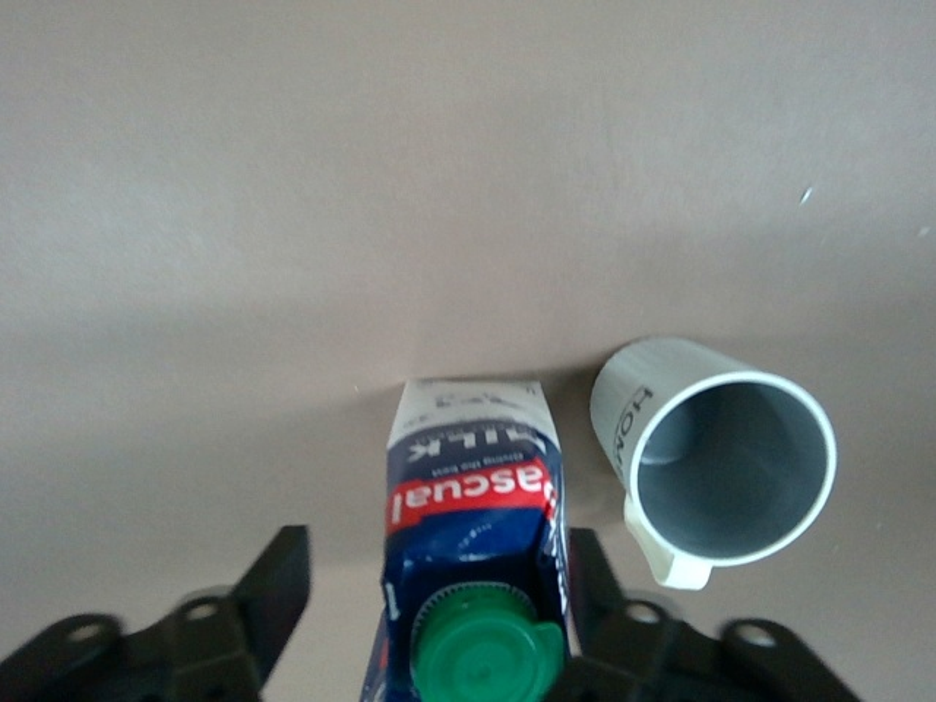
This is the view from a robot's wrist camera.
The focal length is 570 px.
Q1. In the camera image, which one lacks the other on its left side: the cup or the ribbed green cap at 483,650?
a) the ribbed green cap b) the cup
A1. a)

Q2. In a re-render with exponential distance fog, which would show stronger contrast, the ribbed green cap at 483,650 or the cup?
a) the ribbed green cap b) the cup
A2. a)

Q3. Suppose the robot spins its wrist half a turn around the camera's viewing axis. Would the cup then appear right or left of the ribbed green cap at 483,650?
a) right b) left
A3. b)

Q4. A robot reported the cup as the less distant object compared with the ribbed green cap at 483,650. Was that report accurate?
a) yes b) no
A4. b)

